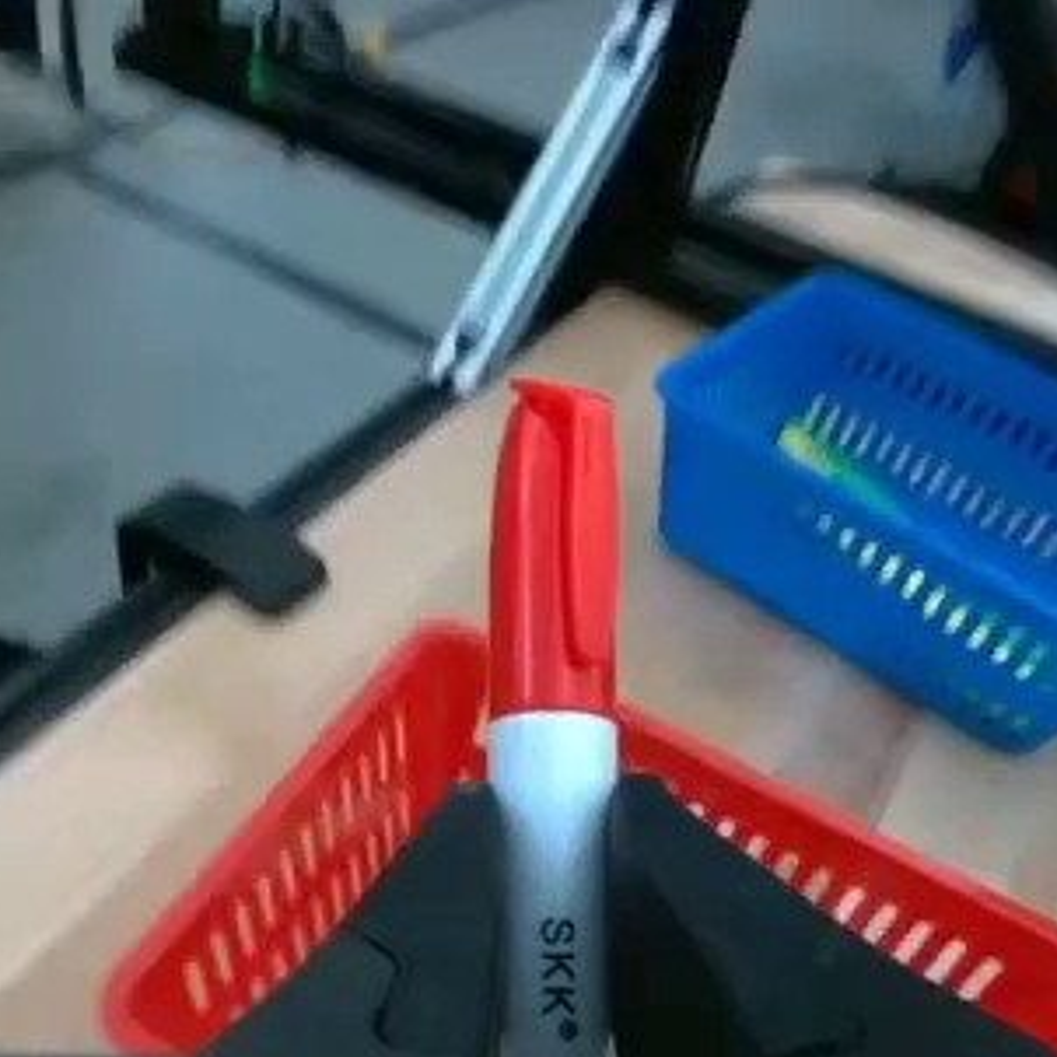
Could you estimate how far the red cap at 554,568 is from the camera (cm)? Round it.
Seen from the camera, the red cap at 554,568 lies at a depth of 11 centimetres.
